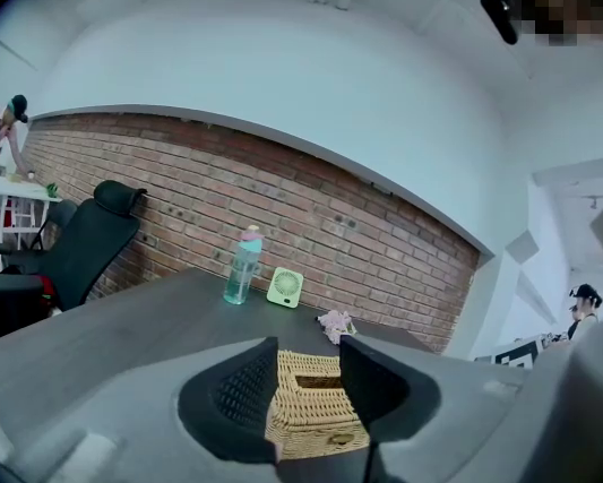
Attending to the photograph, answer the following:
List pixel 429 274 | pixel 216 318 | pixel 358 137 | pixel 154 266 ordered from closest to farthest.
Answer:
pixel 216 318 < pixel 358 137 < pixel 154 266 < pixel 429 274

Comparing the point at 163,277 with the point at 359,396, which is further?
the point at 163,277

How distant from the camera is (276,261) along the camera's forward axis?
787 mm

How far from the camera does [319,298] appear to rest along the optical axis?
2.641ft

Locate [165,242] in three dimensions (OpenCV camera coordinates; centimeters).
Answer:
(-68.0, -0.3, 74.0)

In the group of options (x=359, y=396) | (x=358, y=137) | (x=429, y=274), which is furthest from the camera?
(x=429, y=274)

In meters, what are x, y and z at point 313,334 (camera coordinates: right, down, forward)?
(0.039, 0.314, 0.527)

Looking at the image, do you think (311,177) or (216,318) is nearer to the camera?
(216,318)

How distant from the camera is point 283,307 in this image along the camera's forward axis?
67.7 centimetres

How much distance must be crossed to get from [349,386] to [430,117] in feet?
4.078

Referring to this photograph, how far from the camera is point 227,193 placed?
30.20 inches

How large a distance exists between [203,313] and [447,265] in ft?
4.236

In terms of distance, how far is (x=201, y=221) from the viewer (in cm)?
75.8

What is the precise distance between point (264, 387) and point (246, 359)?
0.029m

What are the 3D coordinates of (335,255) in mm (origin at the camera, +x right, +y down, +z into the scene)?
(164, 65, 810)

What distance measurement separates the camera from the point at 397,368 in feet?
0.188

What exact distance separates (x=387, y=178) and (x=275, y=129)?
1.718 feet

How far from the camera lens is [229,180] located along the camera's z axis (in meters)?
0.767

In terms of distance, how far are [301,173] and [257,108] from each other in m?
0.358

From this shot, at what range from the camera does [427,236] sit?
852mm

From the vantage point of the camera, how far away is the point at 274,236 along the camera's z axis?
2.580 feet

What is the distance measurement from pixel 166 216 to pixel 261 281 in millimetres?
581

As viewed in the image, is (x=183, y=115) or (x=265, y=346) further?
(x=183, y=115)
